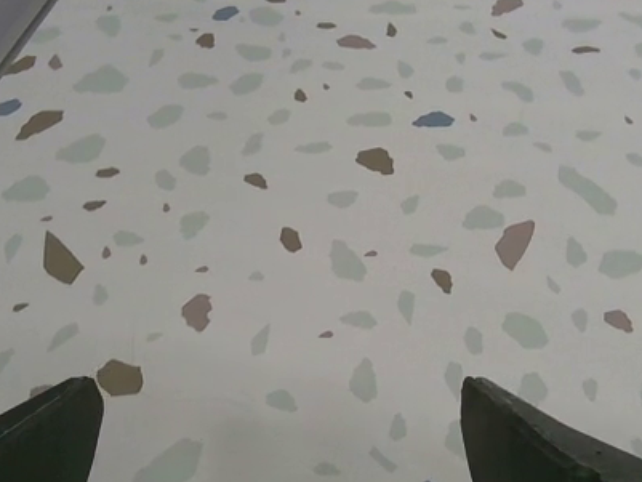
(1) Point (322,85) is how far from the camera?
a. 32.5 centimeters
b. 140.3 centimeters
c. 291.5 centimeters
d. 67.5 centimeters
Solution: a. 32.5 centimeters
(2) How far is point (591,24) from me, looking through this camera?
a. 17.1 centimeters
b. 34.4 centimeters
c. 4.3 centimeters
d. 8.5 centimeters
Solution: b. 34.4 centimeters
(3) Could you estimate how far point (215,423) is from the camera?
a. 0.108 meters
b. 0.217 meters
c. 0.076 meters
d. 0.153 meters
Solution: b. 0.217 meters
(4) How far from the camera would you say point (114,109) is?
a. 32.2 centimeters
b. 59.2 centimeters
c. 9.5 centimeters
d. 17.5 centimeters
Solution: a. 32.2 centimeters
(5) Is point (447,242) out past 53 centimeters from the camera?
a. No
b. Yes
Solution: a. No
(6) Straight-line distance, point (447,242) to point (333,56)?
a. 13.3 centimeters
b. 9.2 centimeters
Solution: a. 13.3 centimeters
